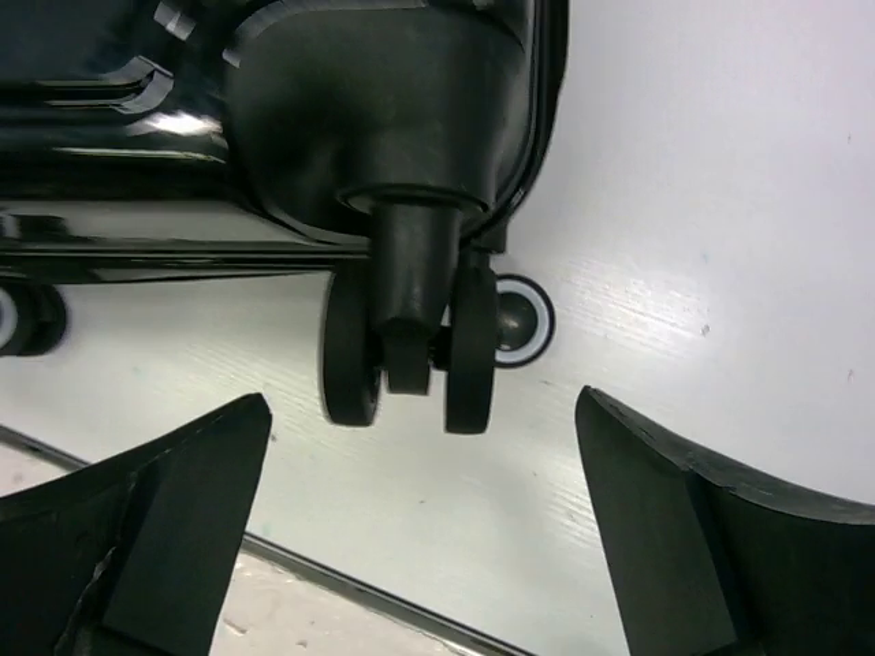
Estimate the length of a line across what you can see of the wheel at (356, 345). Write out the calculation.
True size ~ 1.5 cm
Endpoints: (321, 345), (378, 345)
Size in pixels = 378 - 321 = 57 px
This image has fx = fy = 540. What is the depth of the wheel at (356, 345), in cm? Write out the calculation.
Depth = focal length * true size / size in pixels = 540 * 1.5 / 57 = 14.2 cm
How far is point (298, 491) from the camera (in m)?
0.364
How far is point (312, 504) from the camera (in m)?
0.363
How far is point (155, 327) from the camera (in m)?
0.368
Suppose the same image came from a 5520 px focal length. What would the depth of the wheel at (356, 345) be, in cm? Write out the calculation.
Depth = focal length * true size / size in pixels = 5520 * 1.5 / 57 = 145.3 cm
